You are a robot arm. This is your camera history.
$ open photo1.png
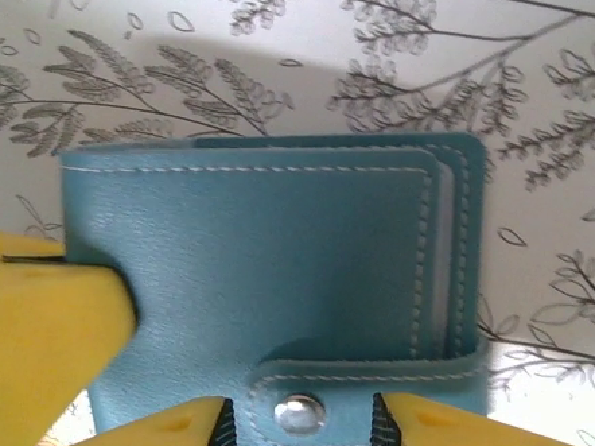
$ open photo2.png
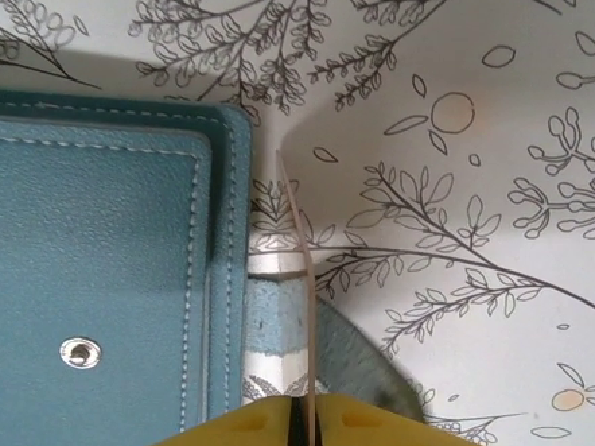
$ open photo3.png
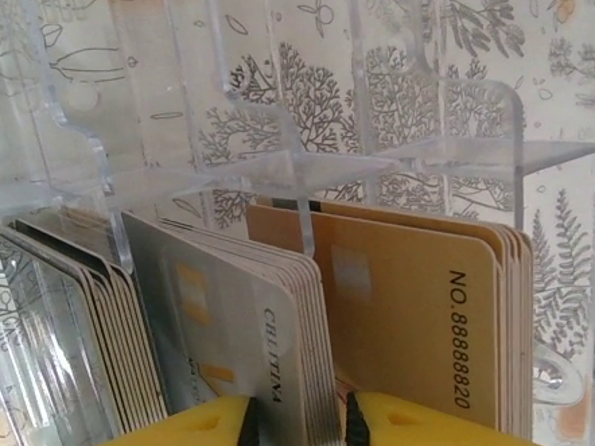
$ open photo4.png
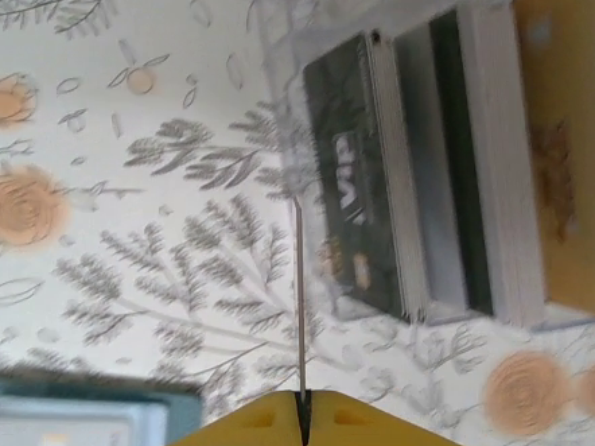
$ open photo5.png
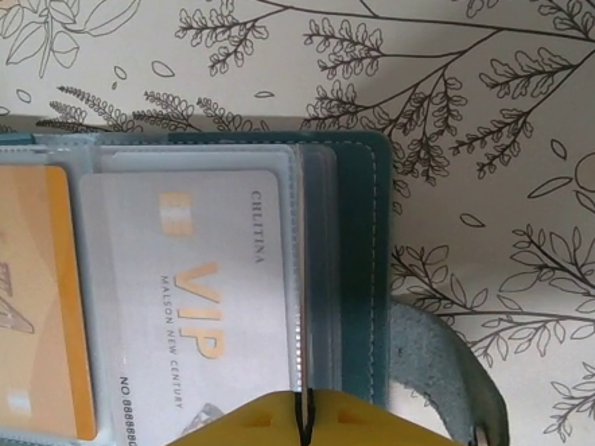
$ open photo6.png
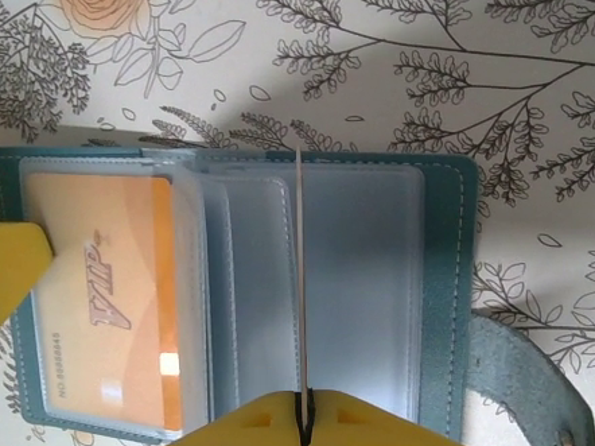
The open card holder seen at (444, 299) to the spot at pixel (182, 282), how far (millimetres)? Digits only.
78

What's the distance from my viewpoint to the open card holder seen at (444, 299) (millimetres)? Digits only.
134

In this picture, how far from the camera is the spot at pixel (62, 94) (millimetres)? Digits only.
180

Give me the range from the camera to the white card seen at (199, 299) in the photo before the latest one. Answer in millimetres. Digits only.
135

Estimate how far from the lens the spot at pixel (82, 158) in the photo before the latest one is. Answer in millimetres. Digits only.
138

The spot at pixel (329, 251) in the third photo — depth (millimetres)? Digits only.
110

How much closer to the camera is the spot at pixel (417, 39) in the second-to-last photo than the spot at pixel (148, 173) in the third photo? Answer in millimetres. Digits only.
28

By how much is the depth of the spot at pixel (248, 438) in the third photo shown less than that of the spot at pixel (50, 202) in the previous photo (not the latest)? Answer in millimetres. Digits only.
66

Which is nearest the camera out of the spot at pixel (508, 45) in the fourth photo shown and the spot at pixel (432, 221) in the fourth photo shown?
spot at pixel (508, 45) in the fourth photo shown

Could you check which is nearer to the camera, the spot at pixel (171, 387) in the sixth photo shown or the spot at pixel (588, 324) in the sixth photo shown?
spot at pixel (588, 324) in the sixth photo shown

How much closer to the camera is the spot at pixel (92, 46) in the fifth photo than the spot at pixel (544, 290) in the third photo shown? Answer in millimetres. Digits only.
123

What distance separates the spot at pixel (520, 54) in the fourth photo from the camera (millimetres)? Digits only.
146

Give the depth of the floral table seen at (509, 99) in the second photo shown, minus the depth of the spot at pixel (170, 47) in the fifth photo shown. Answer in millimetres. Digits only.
-28

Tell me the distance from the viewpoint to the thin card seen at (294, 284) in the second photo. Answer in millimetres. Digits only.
127

